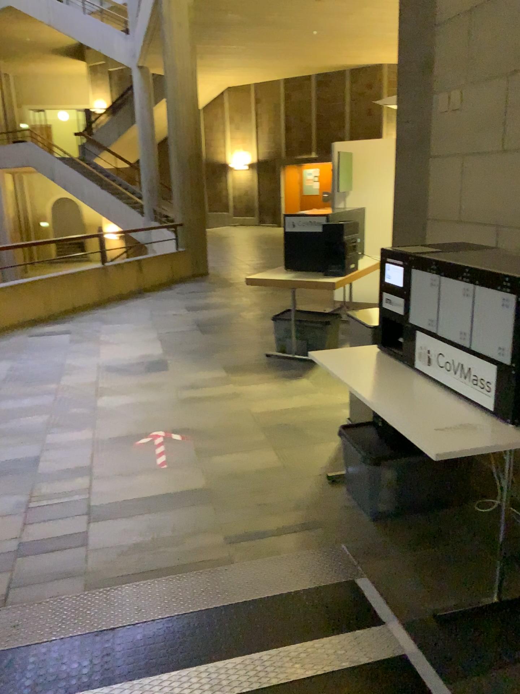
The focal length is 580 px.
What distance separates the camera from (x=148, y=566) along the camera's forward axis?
7.93ft

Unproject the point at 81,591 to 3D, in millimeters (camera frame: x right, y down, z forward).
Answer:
(-701, 992, 2275)

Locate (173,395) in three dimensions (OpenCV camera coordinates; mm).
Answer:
(-639, 421, 4309)

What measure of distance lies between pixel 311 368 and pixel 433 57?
94.6 inches

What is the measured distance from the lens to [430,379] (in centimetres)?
242

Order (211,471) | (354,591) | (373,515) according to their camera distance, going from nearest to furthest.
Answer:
1. (354,591)
2. (373,515)
3. (211,471)

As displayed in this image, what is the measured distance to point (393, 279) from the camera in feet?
8.84

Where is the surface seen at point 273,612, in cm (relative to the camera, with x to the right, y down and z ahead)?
(5, 100, 210)

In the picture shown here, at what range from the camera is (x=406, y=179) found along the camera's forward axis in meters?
3.87

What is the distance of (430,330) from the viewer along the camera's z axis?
2389 millimetres

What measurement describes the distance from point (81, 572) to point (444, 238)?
2887 mm

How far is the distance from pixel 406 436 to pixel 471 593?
75 cm

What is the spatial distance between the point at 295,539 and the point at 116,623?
2.77 ft

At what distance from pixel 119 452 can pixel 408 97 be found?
2.91 metres

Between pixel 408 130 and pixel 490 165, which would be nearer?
pixel 490 165

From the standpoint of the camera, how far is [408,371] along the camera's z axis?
2.56 meters

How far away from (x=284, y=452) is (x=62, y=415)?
1.66m

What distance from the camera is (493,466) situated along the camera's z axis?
268 centimetres

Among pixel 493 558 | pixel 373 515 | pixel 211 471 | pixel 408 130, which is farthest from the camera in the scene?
pixel 408 130

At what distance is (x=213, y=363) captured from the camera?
4.95 m

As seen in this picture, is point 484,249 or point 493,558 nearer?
point 493,558

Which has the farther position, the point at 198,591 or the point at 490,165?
the point at 490,165

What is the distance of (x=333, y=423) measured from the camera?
12.6ft
